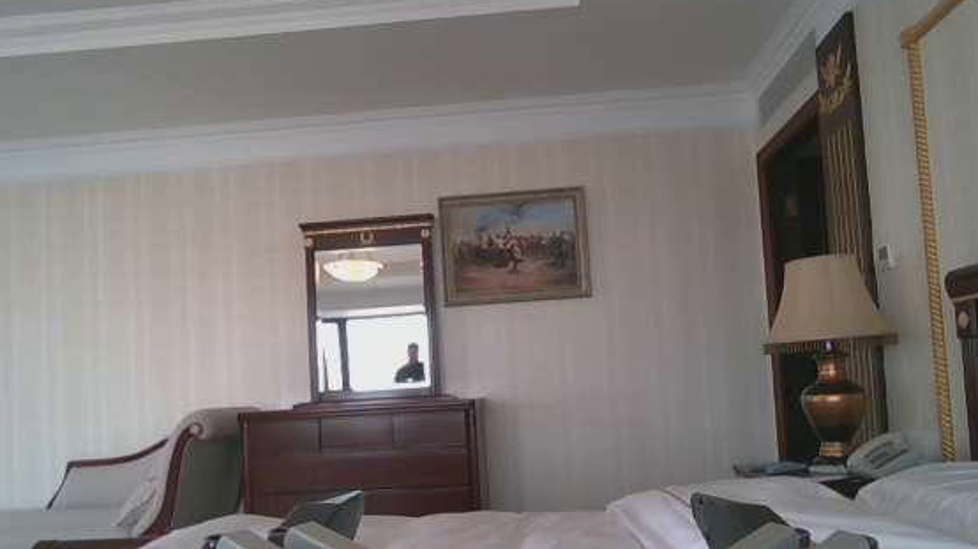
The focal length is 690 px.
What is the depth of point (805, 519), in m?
1.084
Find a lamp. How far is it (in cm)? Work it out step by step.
Position in the image: (828, 308)
Endpoints: (793, 262), (862, 413)
Size in pixels = √((862 − 793)² + (413 − 262)²) = 166 px
Real size ≈ 56.1 cm
Depth = focal length × real size ÷ size in pixels = 690 × 56.1 ÷ 166 = 233.2 cm
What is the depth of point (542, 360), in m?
3.701
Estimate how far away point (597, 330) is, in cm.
369.4
